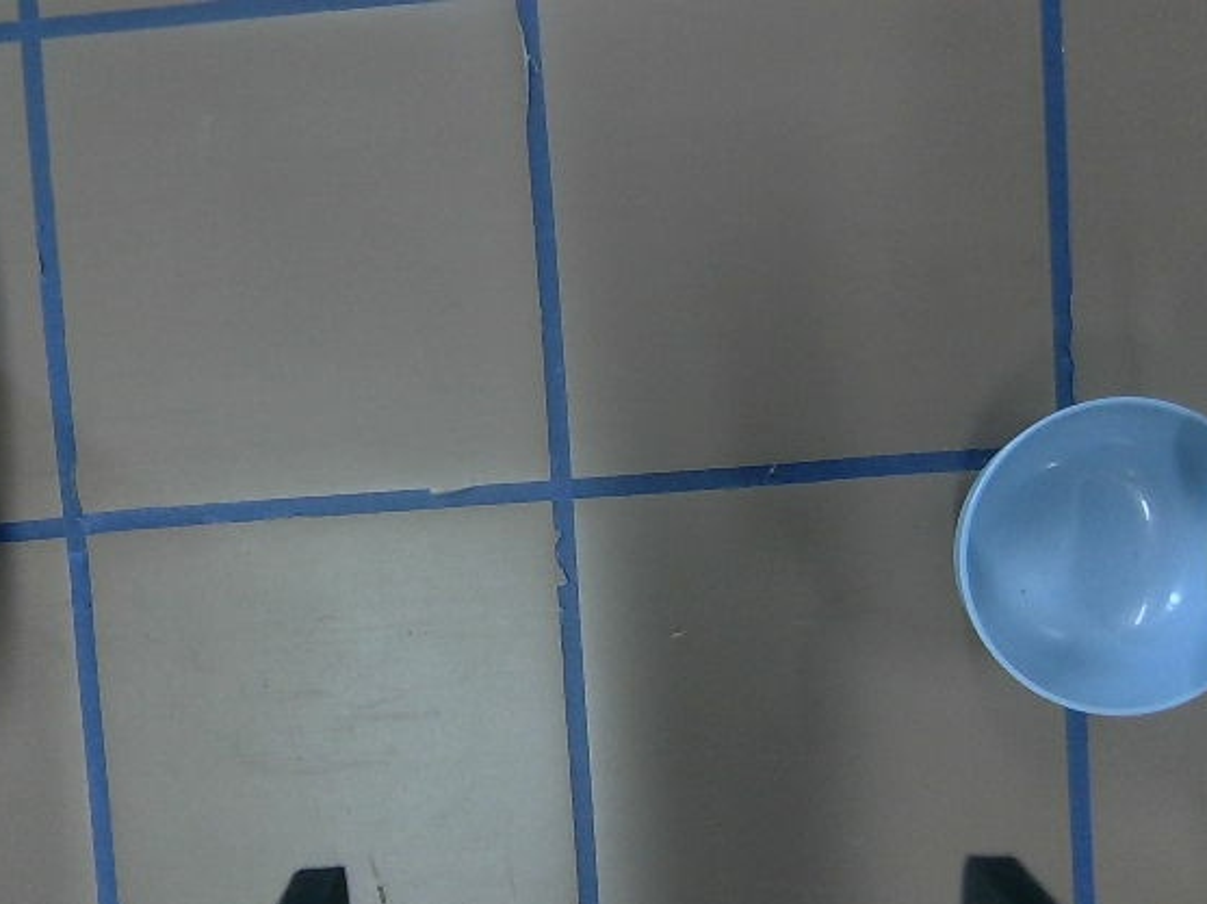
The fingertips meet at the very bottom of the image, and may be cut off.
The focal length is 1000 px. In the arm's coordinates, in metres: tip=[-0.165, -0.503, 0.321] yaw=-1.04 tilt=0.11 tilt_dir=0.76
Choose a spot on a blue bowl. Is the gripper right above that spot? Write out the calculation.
Blue bowl: pixel (1082, 579)
Going straight down, the gripper lands at: (620, 638)
Offset right in the picture: about 0.216 m
Offset up in the picture: about 0.025 m
Picture right, in the arm's axes = (cos(yaw), sin(yaw)) = (cos(-1.04), sin(-1.04)) = (0.506, -0.862)
Picture up, in the arm's axes = (-sin(yaw), cos(yaw)) = (0.862, 0.506)
Move = offset right * picture right + offset up * picture up = 0.216 * (0.506, -0.862) + 0.025 * (0.862, 0.506) = (0.131, -0.174) m
Target = tip + move = (-0.165, -0.503) + (0.131, -0.174) = (-0.034, -0.677) m
Distance to move = sqrt(0.131^2 + (-0.174)^2) = 0.218 m
Lined up (within 0.02 m)? 0.218 >= 0.02, so no
